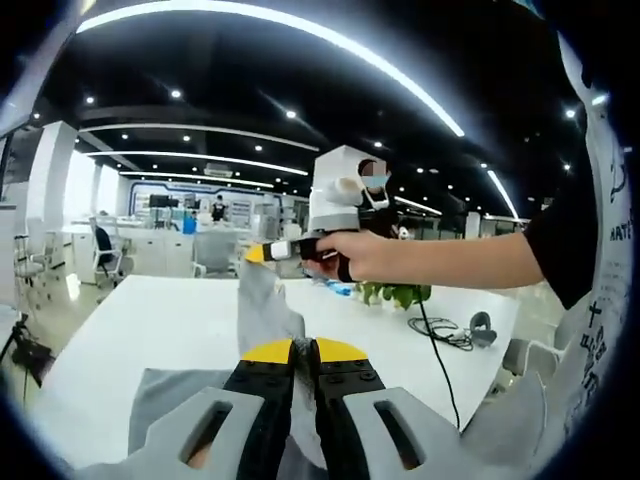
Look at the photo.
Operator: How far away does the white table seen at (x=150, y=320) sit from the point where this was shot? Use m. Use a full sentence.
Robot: The camera is separated from the white table seen at (x=150, y=320) by 0.517 metres.
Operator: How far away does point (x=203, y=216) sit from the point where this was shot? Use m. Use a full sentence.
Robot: The camera is separated from point (x=203, y=216) by 3.315 metres.
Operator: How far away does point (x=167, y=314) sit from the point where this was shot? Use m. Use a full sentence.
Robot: The camera is separated from point (x=167, y=314) by 0.595 metres.
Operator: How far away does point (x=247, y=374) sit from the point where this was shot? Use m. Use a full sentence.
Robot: The camera is separated from point (x=247, y=374) by 0.072 metres.
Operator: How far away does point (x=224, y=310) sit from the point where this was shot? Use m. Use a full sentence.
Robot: The camera is separated from point (x=224, y=310) by 0.740 metres.
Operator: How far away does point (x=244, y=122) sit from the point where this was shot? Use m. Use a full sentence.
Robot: The camera is separated from point (x=244, y=122) by 3.327 metres.
